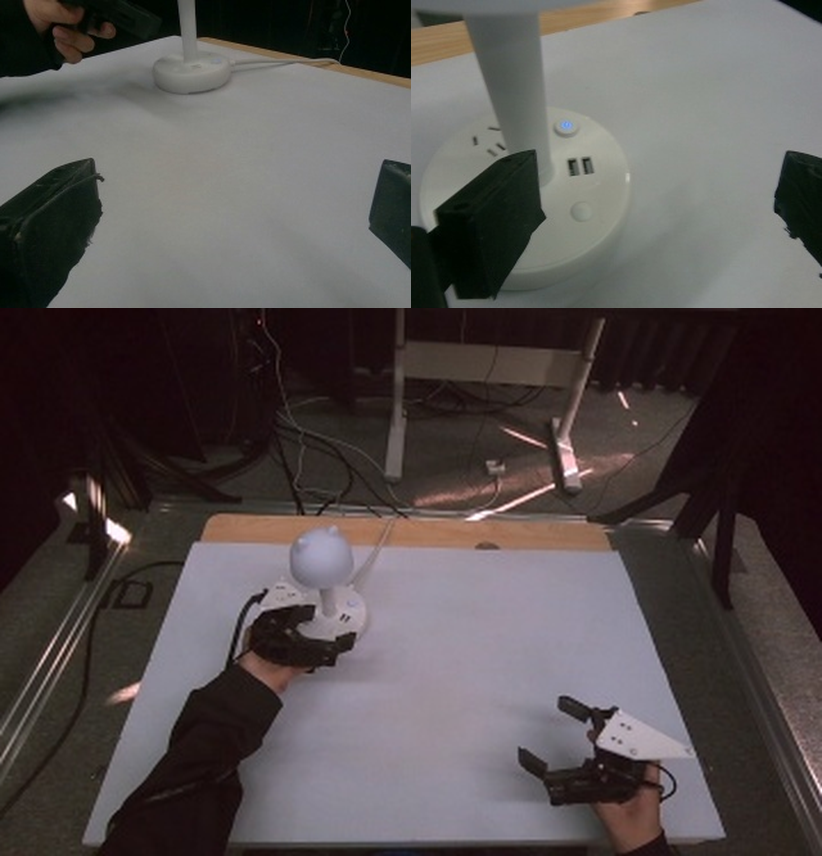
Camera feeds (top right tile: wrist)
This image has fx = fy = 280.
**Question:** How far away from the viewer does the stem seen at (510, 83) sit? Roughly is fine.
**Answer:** The depth is 10 centimeters.

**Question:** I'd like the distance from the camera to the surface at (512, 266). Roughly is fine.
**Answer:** Roughly 8 centimeters from the viewpoint.

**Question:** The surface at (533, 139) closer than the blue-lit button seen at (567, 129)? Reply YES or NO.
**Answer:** YES.

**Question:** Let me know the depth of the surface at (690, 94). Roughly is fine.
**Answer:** The surface at (690, 94) sits about 28 centimeters away.

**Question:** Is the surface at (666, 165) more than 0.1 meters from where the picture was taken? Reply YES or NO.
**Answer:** YES.

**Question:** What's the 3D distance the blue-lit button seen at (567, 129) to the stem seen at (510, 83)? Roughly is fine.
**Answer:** Roughly 8 centimeters in a straight line.

